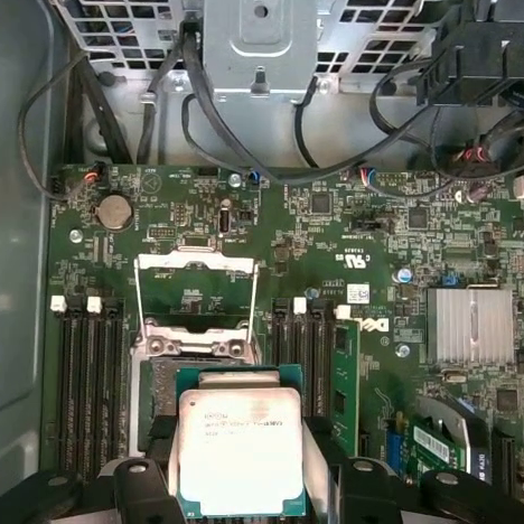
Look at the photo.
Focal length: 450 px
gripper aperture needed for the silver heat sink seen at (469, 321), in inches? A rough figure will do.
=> Approximately 2in
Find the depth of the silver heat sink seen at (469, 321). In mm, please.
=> Approximately 248mm
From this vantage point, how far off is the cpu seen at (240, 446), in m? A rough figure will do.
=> Approximately 0.15m
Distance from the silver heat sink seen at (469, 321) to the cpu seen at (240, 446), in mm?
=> Approximately 168mm
